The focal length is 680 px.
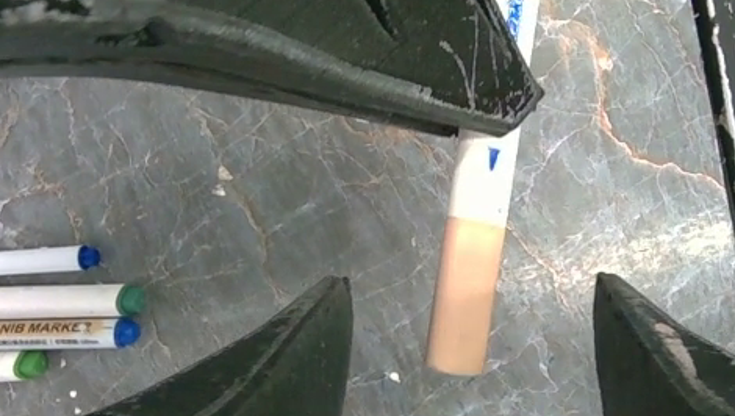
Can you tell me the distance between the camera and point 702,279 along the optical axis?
11.01 inches

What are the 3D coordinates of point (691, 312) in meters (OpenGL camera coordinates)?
(0.143, -0.046, -0.281)

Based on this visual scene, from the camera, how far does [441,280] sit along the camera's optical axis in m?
0.13

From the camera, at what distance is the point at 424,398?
0.29 m

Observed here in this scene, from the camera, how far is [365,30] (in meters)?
0.11

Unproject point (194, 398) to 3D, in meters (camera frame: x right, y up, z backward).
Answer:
(-0.021, -0.024, -0.088)

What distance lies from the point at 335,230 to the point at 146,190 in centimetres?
7.8

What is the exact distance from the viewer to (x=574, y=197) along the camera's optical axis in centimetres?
28.1

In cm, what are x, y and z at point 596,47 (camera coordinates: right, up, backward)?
(9.7, 6.8, -27.6)

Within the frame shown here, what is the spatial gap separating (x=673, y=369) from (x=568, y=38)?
8.52 inches

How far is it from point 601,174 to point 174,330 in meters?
0.19

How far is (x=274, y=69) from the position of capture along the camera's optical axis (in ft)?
0.33

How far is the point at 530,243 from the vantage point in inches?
11.18

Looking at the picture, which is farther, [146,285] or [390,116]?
[146,285]

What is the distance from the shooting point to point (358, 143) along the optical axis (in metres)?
0.29

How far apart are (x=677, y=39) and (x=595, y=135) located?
55 mm

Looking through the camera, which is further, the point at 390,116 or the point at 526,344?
the point at 526,344

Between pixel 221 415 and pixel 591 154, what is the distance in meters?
0.23

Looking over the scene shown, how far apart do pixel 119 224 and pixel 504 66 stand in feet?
0.69

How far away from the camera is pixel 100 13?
74mm

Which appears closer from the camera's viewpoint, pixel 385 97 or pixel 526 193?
pixel 385 97
